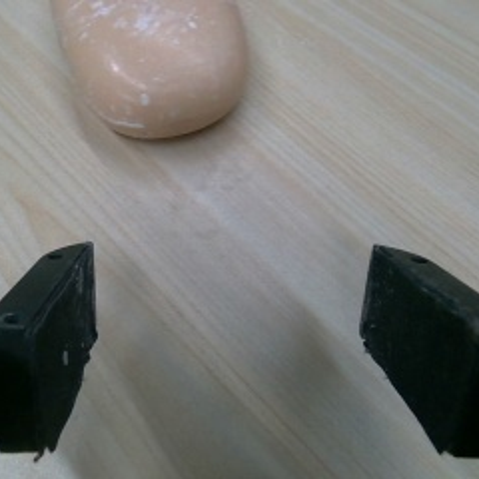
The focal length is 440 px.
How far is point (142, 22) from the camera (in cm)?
12.6
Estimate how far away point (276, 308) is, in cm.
12.6
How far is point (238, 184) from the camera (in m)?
0.139
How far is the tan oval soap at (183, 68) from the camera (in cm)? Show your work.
Real size: about 5.2 cm
Opposite edges: (72, 68), (246, 68)
Size in the image = 246 - 72 = 174 px
Depth = focal length * real size / size in the image = 440 * 5.2 / 174 = 13.1 cm
